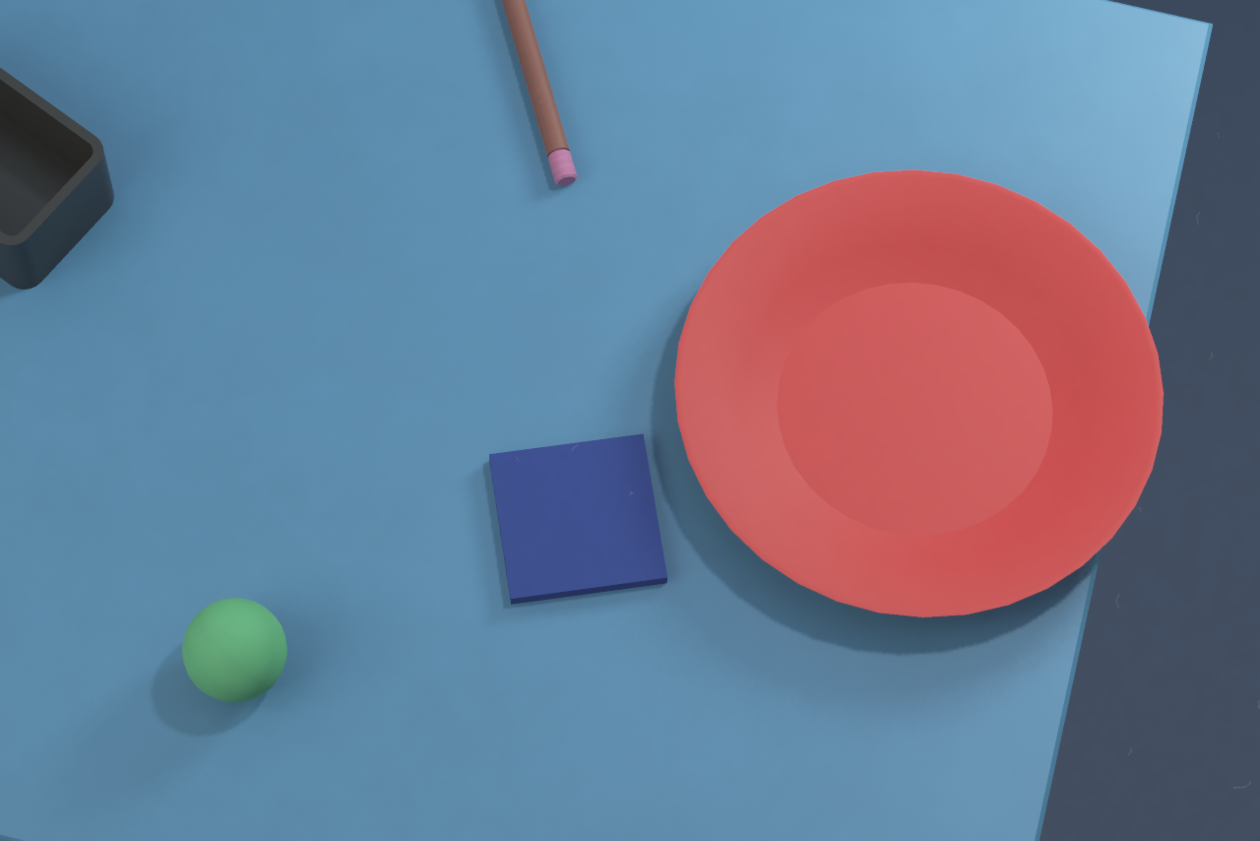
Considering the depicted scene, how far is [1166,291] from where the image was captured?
2.435m

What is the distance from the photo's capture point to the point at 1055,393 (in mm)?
1614

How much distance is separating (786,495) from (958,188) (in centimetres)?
15.9

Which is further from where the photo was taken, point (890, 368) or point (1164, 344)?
point (1164, 344)

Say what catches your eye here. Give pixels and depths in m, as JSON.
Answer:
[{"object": "ball", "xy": [234, 650], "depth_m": 1.521}]

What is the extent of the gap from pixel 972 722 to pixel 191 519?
339mm

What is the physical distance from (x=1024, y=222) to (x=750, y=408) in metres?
0.146

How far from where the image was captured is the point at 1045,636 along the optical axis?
157.4 centimetres

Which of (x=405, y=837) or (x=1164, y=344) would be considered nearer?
(x=405, y=837)

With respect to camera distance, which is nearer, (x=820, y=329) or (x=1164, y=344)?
(x=820, y=329)

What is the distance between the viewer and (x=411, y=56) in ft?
5.507

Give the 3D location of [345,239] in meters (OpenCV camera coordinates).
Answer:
(-0.125, -0.079, 1.642)

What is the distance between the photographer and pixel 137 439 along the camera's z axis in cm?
160.2

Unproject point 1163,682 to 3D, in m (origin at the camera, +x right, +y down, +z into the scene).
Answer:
(0.330, 0.163, 2.328)

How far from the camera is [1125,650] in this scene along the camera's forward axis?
2336 mm

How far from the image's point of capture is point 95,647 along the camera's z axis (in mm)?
1564

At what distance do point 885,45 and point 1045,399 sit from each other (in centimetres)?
18.6

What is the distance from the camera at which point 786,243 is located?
1.625 metres
